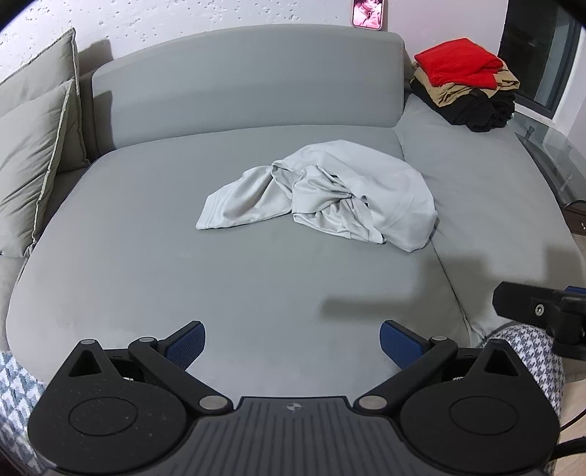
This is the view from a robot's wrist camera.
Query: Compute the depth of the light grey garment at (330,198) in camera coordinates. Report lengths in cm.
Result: Maybe 38.4 cm.
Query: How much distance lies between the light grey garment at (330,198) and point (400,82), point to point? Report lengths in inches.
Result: I'd say 15.8 in.
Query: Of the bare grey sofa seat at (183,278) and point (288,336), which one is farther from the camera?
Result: It would be the bare grey sofa seat at (183,278).
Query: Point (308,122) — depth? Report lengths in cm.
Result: Roughly 57.8 cm from the viewpoint.
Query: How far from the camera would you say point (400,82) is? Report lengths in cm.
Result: Looks like 51.3 cm.
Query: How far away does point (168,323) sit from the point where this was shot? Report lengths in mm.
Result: Around 301 mm.
